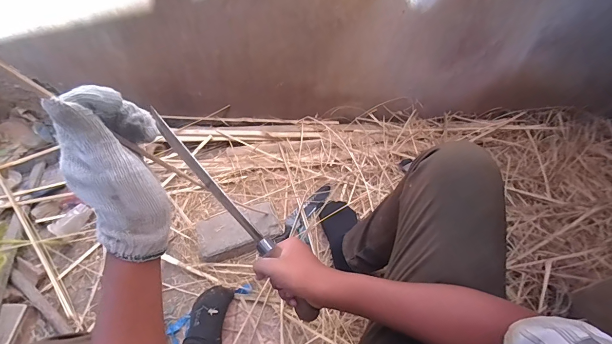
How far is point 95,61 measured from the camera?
0.900 metres

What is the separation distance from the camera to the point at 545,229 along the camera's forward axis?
84.7 cm

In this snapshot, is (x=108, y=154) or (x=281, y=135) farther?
(x=281, y=135)

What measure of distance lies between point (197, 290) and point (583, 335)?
0.752 m

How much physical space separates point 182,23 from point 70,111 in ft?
2.216

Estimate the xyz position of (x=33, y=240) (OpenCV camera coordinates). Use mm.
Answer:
(-681, 172, 825)

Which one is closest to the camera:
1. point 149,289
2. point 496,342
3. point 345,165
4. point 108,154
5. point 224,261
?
point 108,154

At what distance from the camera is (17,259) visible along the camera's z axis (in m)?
0.813

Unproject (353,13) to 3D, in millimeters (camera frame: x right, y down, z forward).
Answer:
(117, -388, 808)

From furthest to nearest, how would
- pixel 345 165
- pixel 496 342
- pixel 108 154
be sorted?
pixel 345 165, pixel 496 342, pixel 108 154

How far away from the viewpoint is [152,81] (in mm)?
953

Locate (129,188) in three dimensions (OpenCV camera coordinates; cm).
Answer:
(-14.9, 1.4, 28.0)

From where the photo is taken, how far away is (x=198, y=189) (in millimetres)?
968

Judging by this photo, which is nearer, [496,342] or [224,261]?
[496,342]

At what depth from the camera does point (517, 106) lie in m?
1.131

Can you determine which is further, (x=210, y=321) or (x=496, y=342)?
(x=210, y=321)

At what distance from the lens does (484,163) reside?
1.564ft

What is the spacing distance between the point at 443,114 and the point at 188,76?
79.0 cm

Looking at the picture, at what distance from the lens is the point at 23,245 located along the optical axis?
2.712 ft

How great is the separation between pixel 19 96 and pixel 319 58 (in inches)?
35.90

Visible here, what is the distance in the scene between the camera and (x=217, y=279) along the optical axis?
81.9 centimetres

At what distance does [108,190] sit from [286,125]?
2.634 ft

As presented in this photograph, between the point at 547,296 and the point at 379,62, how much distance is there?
28.32 inches
